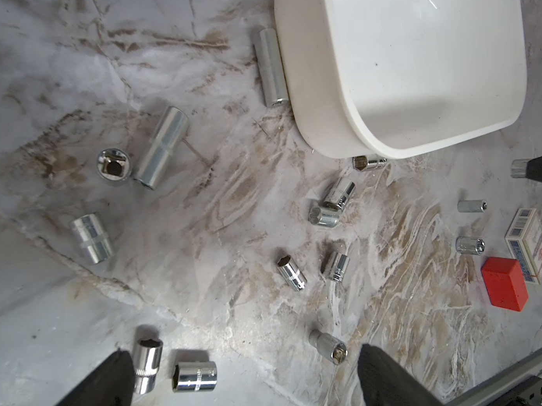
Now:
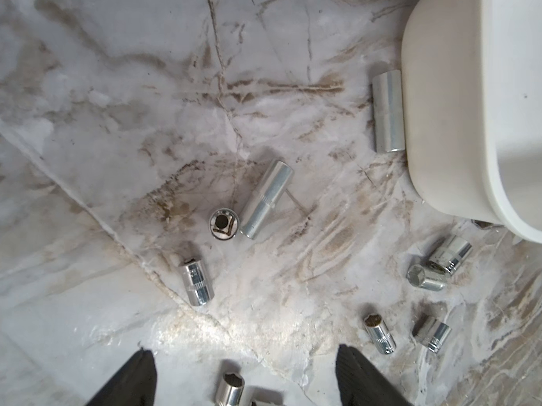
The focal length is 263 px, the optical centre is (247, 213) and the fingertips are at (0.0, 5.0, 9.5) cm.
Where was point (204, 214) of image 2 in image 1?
[96, 168]
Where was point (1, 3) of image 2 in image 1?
out of view
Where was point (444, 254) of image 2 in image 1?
[335, 193]
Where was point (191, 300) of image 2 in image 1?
[88, 260]
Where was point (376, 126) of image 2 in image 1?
[263, 81]
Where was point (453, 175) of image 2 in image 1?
[324, 111]
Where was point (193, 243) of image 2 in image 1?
[86, 201]
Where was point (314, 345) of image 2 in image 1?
[234, 295]
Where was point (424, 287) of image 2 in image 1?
[322, 224]
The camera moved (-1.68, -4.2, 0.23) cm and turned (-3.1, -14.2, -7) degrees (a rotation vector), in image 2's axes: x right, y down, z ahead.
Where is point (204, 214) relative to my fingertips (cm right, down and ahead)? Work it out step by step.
Same point in image 1: (96, 168)
Lens distortion: small
Corrected for the turn = (96, 168) rotated by (3.1, 14.2, 7) degrees = (179, 146)
Disparity in y = 146 − 214 = -68 px
Pixels from centre = 146 − 213 = -67 px
Depth = (focal length × move down − pixels from centre × move ahead) ÷ disparity = (263 × (-4.2) − (-67) × 0.23) ÷ (-68) = (-1104.6 − (-15.41)) ÷ (-68) = -1089.19 ÷ (-68) = 16.0 cm
Right of the camera = (x − centre x) × depth ÷ focal length = (204 − 247) × 16.0 ÷ 263 = -2.6 cm
Down from the camera = (y − centre y) × depth ÷ focal length = (214 − 213) × 16.0 ÷ 263 = 0.1 cm
Offset = (right, down, depth) − fingertips = (-2.6, 0.1, 16.0) − (0.0, 5.0, 9.5) = (-2.6, -4.9, 6.5) cm
Would closing now pinch that exact spot? no
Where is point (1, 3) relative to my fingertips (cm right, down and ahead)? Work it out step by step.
Same point in image 1: out of view, so can't triangulate
Depth by eye ≈ 13.6 cm
Right of the camera ≈ -12.7 cm
Down from the camera ≈ -10.2 cm
Offset = (right, down, depth) − fingertips = (-12.7, -10.2, 13.6) − (0.0, 5.0, 9.5) = (-12.7, -15.2, 4.1) cm
Would closing now pinch that exact spot? no
